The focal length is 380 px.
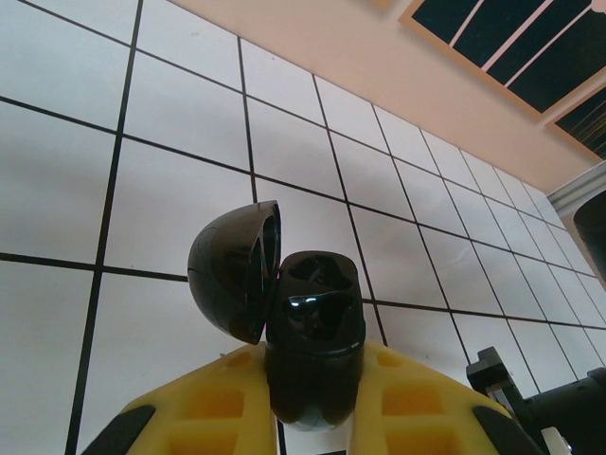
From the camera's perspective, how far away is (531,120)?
59.4 centimetres

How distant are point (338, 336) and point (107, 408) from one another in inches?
5.71

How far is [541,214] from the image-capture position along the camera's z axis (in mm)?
682

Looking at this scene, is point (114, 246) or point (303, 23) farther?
point (303, 23)

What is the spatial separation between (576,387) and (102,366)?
0.218 metres

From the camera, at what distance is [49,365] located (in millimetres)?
162

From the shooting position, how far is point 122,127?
253 mm

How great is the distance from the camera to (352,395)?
0.073 m

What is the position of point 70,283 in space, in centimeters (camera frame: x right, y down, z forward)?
(-11.4, 2.7, 18.4)

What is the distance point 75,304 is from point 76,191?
0.068m

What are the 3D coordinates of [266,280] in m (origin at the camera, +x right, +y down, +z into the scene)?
(-0.007, 0.011, 0.080)

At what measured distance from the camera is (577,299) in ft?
1.830

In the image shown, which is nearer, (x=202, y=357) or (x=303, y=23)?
(x=202, y=357)

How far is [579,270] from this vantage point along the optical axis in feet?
2.092

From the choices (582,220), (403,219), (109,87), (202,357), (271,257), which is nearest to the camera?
(271,257)

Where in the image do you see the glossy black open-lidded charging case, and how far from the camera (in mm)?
(312,313), 80 mm

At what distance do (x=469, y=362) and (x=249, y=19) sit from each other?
0.403m

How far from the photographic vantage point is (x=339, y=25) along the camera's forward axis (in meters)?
0.415
